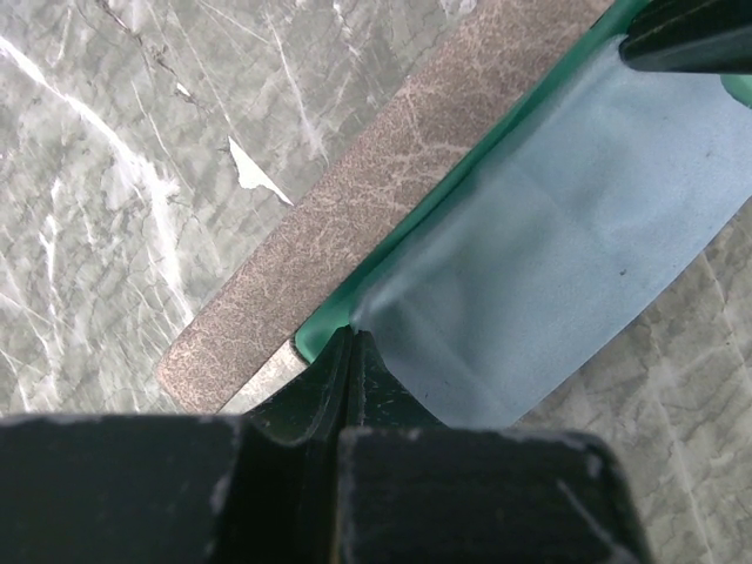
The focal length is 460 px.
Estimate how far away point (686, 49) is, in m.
0.097
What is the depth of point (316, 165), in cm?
17.0
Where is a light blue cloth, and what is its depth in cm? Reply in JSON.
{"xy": [593, 205], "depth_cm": 13.8}
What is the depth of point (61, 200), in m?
0.188
